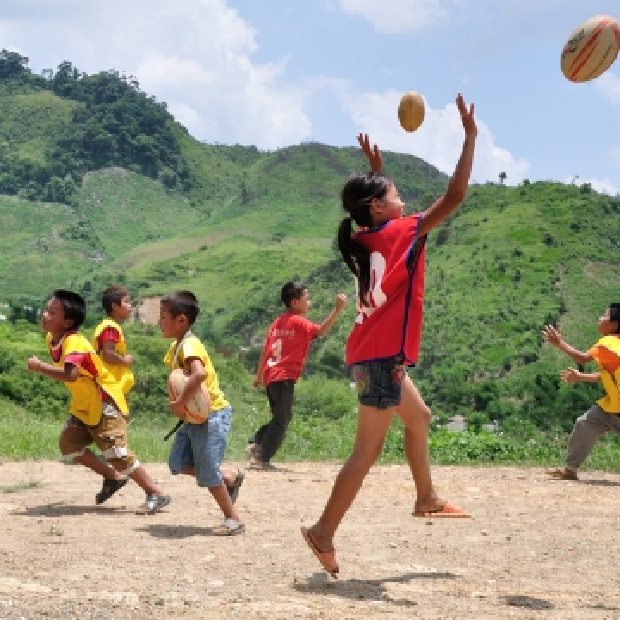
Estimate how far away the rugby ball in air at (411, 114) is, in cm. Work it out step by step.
Opposite edges: (411, 90), (411, 132)
Real size ≈ 25.9 cm
Size in pixels = 132 − 90 = 42 px
Focal length ≈ 1090 px
Depth = focal length × real size / size in pixels = 1090 × 25.9 / 42 = 672.2 cm
